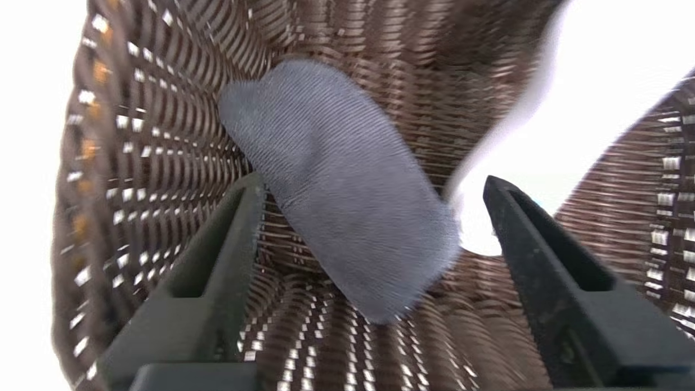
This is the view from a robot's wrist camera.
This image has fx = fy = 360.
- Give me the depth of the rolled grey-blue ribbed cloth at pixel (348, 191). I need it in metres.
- Approximately 0.195 m.
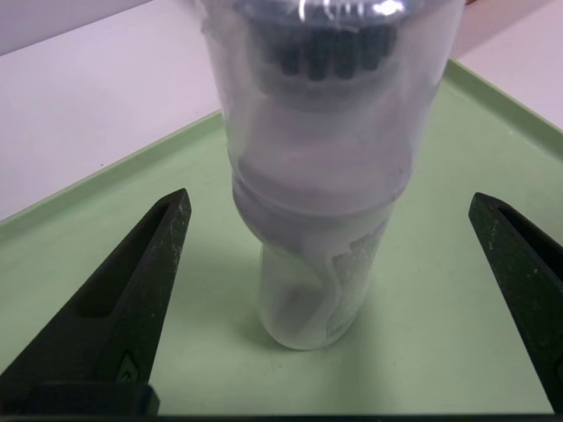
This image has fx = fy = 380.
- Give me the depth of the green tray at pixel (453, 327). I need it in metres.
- Approximately 0.170 m.
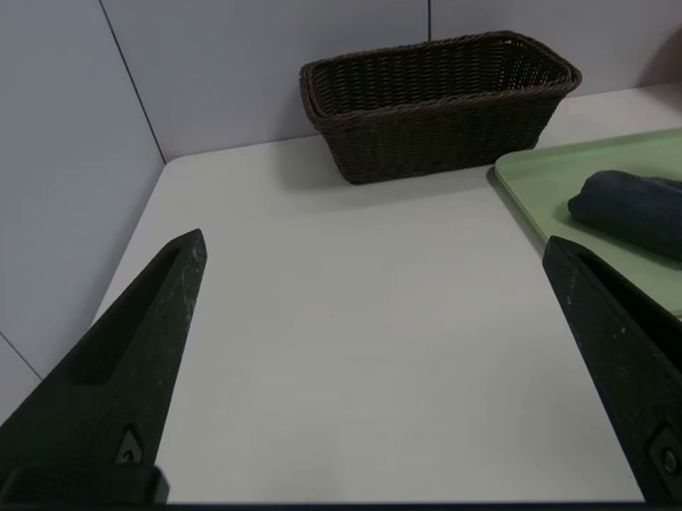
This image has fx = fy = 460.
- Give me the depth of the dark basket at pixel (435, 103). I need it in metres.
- Approximately 0.464 m.
